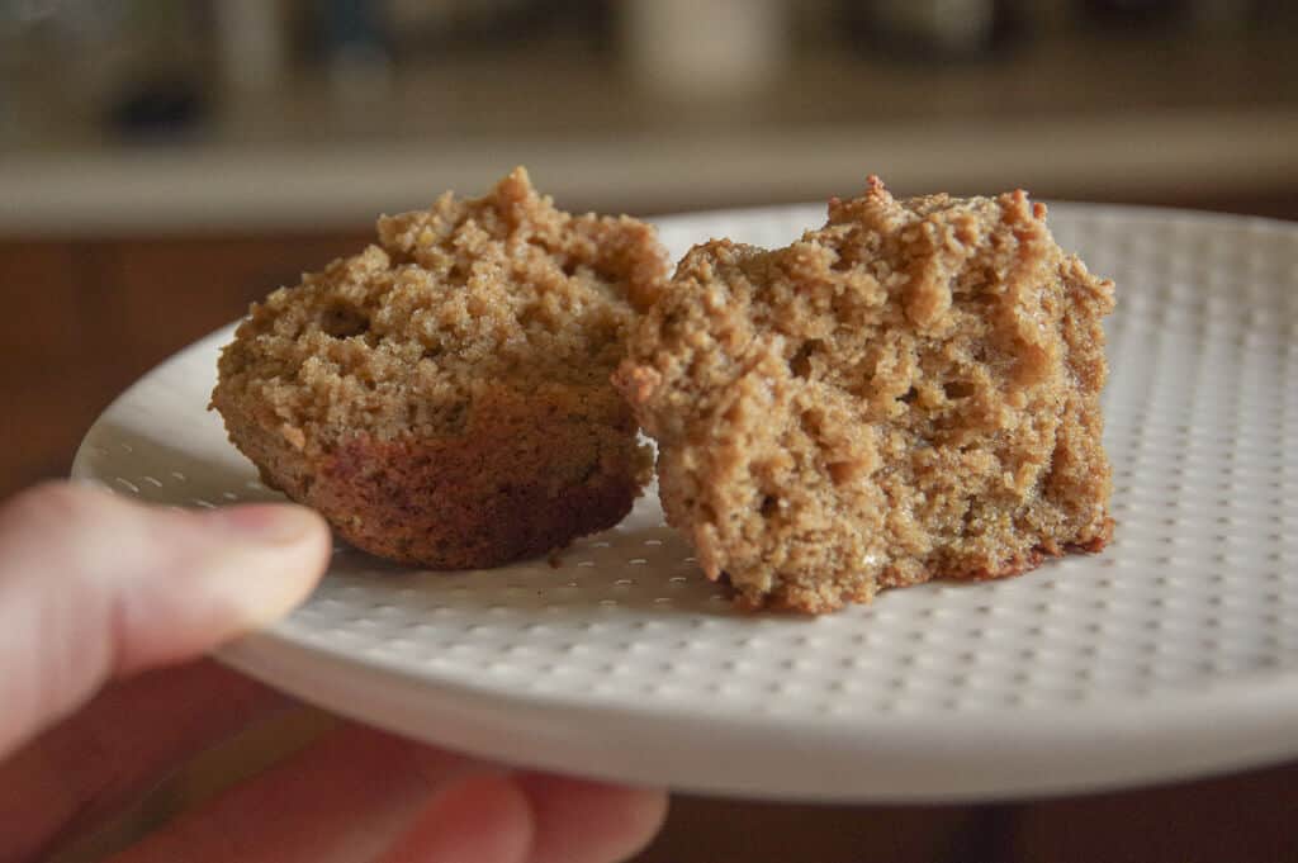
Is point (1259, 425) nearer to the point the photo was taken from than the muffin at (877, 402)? no
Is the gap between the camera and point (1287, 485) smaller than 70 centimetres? yes
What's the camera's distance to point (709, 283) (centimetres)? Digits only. 27.8
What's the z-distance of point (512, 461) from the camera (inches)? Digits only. 11.6
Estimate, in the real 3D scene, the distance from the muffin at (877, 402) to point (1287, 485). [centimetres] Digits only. 6.2
